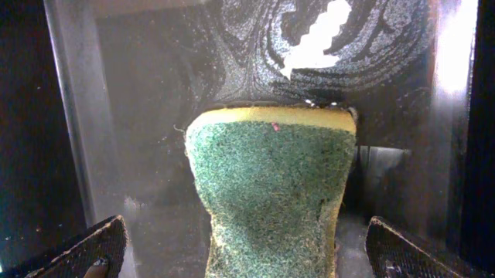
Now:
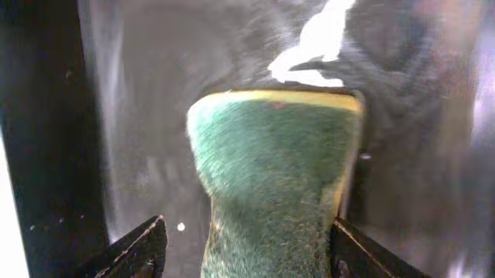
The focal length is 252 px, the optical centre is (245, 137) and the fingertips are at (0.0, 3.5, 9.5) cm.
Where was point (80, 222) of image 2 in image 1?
[58, 231]
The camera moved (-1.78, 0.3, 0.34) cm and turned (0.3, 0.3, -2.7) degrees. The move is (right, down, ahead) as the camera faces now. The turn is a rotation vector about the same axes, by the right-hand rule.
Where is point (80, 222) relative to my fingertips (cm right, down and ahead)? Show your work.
Match in image 1: (58, 231)
Lens distortion: small
With the camera's turn undone = (58, 231) rotated by (-0.3, -0.3, 2.7) degrees = (51, 224)
Parallax in x = 51 - 80 = -29 px
Pixels from centre = 51 - 245 = -194 px
Depth = (focal length × move right - pixels from centre × move ahead) / parallax = (252 × (-1.78) - (-194) × 0.34) / (-29) = (-448.56 - (-65.96)) / (-29) = -382.6 / (-29) = 13.2 cm
Right of the camera = (x - centre x) × depth / focal length = (80 - 245) × 13.2 / 252 = -8.6 cm
Down from the camera = (y - centre y) × depth / focal length = (222 - 137) × 13.2 / 252 = 4.5 cm
From the fingertips = (right, down, depth) - fingertips = (-8.6, 4.5, 13.2) - (0.0, 3.5, 9.5) = (-8.6, 1.0, 3.7) cm
Would the fingertips close on that exact spot? no
